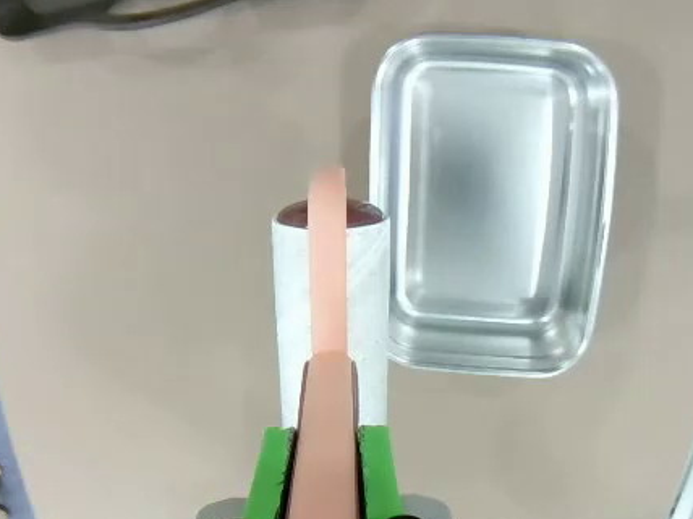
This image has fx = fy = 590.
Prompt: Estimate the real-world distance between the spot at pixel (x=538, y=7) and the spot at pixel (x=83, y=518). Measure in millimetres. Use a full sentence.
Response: In the real scene, the spot at pixel (x=538, y=7) and the spot at pixel (x=83, y=518) are separated by 580 millimetres, point to point.

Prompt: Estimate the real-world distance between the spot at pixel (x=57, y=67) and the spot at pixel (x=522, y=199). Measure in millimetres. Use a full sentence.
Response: In the real scene, the spot at pixel (x=57, y=67) and the spot at pixel (x=522, y=199) are separated by 336 millimetres, point to point.

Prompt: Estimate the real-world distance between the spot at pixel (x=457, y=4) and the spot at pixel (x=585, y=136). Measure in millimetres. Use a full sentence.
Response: In the real scene, the spot at pixel (x=457, y=4) and the spot at pixel (x=585, y=136) are separated by 108 millimetres, point to point.

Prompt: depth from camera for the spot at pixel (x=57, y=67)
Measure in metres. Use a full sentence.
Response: The spot at pixel (x=57, y=67) is at a depth of 0.380 metres.

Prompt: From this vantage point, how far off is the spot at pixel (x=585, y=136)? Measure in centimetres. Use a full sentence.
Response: The spot at pixel (x=585, y=136) is at a depth of 31.9 centimetres.

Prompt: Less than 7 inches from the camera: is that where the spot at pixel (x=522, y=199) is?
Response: no

